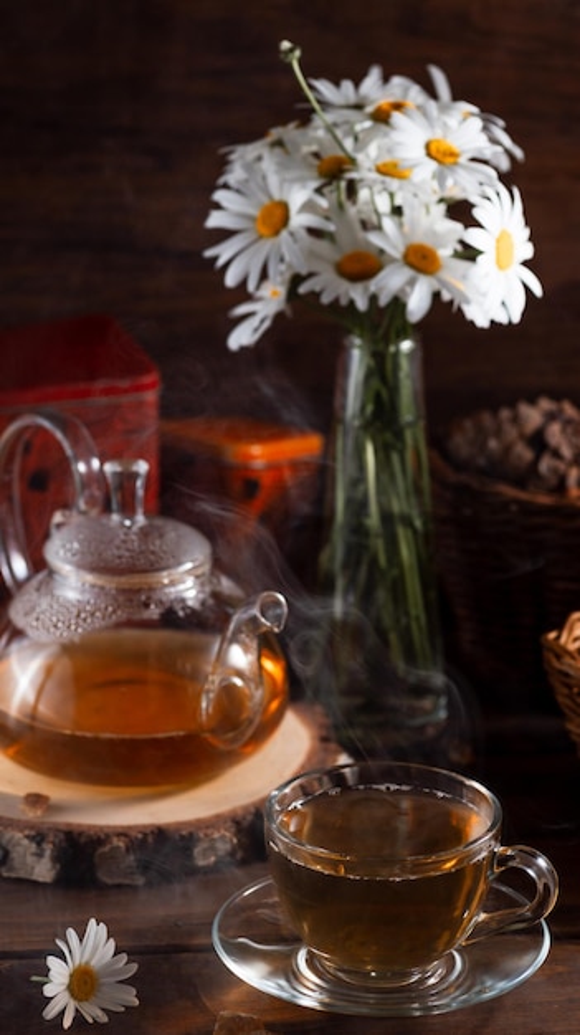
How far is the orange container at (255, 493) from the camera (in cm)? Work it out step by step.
Endpoints: (243, 418), (243, 580)
Real size ≈ 9.5 cm
Size in pixels = 580 - 418 = 162 px
Focal length ≈ 2510 px
Distance from the camera = focal length · real size / size in pixels = 2510 · 9.5 / 162 = 147.2 cm
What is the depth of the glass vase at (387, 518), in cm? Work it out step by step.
Endpoints: (387, 330), (385, 757)
Real size ≈ 23.2 cm
Size in pixels = √((387 - 385)² + (757 - 330)²) = 427 px
Distance from the camera = focal length · real size / size in pixels = 2510 · 23.2 / 427 = 136.4 cm
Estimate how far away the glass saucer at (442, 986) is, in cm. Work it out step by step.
Endpoints: (211, 927), (530, 978)
Real size ≈ 13.8 cm
Size in pixels = √((530 - 211)² + (978 - 927)²) = 323 px
Distance from the camera = focal length · real size / size in pixels = 2510 · 13.8 / 323 = 107.2 cm
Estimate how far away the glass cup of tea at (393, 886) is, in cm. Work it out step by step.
Endpoints: (271, 871), (556, 871)
Real size ≈ 12.1 cm
Size in pixels = 556 - 271 = 285 px
Distance from the camera = focal length · real size / size in pixels = 2510 · 12.1 / 285 = 106.6 cm
